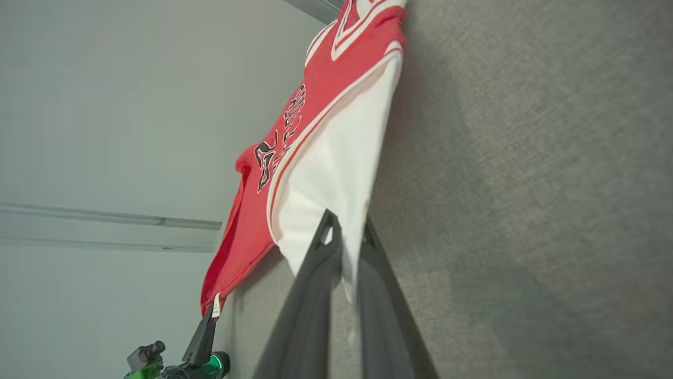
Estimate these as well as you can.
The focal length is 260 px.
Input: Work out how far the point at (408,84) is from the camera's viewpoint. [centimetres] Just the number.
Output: 16
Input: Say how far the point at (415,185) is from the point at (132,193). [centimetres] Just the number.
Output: 100
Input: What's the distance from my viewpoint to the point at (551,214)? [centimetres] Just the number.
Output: 10
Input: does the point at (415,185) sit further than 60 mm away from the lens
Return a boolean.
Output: True
